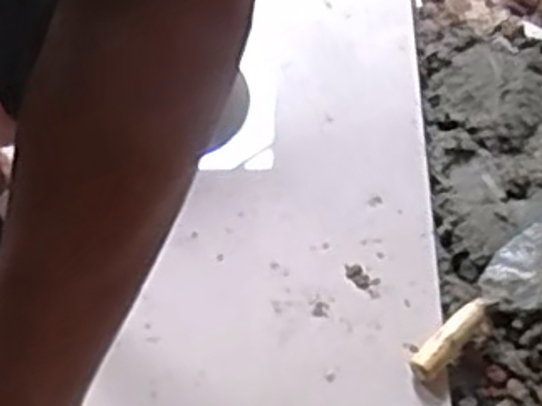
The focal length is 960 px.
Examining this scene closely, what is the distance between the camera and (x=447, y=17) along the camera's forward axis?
151.3cm

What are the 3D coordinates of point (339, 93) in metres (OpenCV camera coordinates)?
(0.100, -0.159, 1.391)

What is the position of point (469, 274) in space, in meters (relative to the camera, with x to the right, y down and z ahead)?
(0.257, 0.092, 1.256)

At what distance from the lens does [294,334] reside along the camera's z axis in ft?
3.915

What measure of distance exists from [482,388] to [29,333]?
2.996ft

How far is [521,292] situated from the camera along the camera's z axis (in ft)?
4.029

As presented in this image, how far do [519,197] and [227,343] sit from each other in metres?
0.452

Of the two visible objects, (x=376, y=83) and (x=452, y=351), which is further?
(x=376, y=83)

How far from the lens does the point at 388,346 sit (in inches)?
46.57

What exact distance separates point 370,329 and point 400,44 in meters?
0.490

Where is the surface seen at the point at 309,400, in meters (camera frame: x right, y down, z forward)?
(0.046, 0.233, 1.150)

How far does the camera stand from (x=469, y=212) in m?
1.292

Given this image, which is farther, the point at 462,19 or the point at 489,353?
the point at 462,19

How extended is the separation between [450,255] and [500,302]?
3.75 inches

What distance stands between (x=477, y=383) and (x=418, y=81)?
46.9cm

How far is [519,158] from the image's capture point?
1.355m

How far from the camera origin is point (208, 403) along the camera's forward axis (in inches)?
44.74

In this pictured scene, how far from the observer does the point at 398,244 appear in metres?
1.255

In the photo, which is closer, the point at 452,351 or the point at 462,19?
the point at 452,351

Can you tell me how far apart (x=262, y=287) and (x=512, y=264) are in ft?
1.069

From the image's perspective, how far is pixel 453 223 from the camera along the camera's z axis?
1.289m
